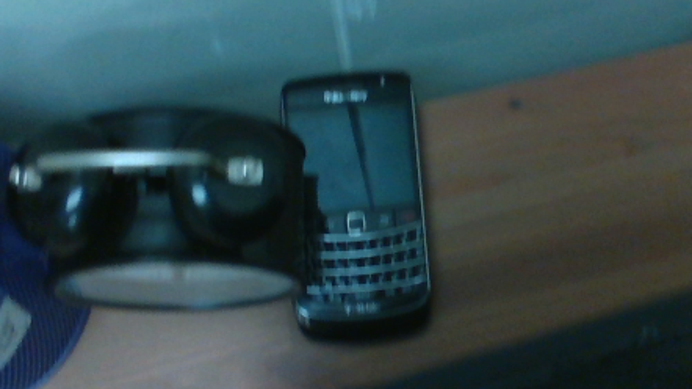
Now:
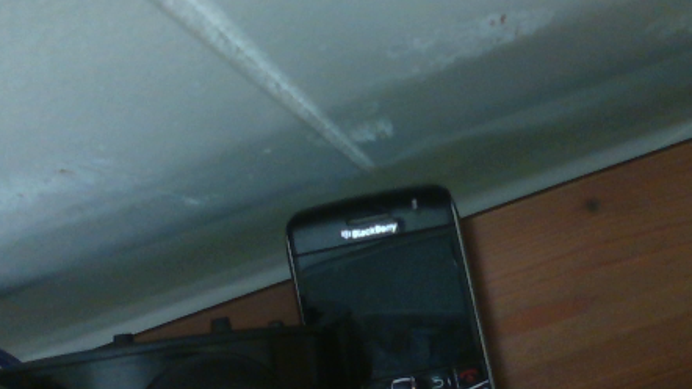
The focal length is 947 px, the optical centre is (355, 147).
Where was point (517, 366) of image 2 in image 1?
[444, 218]
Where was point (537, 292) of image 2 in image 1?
[466, 165]
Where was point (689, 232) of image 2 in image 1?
[585, 134]
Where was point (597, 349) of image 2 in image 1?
[506, 212]
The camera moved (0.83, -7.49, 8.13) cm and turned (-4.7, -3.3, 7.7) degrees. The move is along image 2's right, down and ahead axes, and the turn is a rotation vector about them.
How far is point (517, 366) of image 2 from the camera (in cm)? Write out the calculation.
In image 1: (444, 218)
Lens distortion: small
Corrected for the turn = (444, 218) rotated by (4.7, 3.3, -7.7) degrees = (503, 124)
Shift in y = 124 − 366 = -242 px
Pixels from centre = 124 − 147 = -23 px
Depth = (focal length × move down − pixels from centre × move ahead) / shift = (947 × (-7.49) − (-23) × 8.13) / (-242) = (-7093.03 − (-186.99)) / (-242) = -6906.04 / (-242) = 28.5 cm
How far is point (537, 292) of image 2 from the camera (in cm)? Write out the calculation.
In image 1: (466, 165)
Lens distortion: small
Corrected for the turn = (466, 165) rotated by (4.7, 3.3, -7.7) degrees = (518, 68)
Shift in y = 68 − 292 = -224 px
Pixels from centre = 68 − 147 = -79 px
Depth = (focal length × move down − pixels from centre × move ahead) / shift = (947 × (-7.49) − (-79) × 8.13) / (-224) = (-7093.03 − (-642.27)) / (-224) = -6450.76 / (-224) = 28.8 cm
